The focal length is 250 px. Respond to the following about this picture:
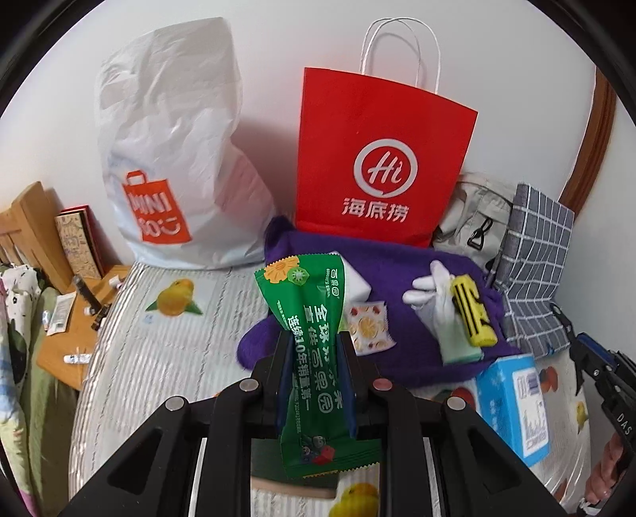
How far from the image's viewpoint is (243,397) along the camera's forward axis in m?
0.07

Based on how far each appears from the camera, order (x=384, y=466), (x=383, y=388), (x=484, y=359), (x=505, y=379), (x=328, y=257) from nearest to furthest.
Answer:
(x=384, y=466)
(x=383, y=388)
(x=328, y=257)
(x=505, y=379)
(x=484, y=359)

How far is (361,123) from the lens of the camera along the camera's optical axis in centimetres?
24.3

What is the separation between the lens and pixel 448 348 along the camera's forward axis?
0.911ft

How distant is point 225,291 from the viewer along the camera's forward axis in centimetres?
32.3

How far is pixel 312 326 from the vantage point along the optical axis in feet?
0.41

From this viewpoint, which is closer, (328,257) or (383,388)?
(383,388)

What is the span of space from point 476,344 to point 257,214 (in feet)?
1.11

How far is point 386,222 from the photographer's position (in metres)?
0.35

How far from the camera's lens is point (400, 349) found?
0.29m

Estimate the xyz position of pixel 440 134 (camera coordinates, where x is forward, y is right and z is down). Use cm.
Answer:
(24.2, 16.1, -18.1)

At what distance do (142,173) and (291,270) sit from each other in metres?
0.20

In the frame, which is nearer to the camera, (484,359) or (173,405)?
(173,405)

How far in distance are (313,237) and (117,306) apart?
1.062ft

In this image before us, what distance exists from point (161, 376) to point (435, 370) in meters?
0.32

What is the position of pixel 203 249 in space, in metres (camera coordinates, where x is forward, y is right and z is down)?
(0.289, -0.141, -0.035)

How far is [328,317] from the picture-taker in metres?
0.13

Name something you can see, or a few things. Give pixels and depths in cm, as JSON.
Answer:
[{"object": "bed", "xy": [167, 358], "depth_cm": 24.8}, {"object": "white glove", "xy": [433, 294], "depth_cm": 31.3}, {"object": "white plastic bag", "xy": [174, 151], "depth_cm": 18.3}, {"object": "green snack packet", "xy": [313, 358], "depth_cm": 11.8}]
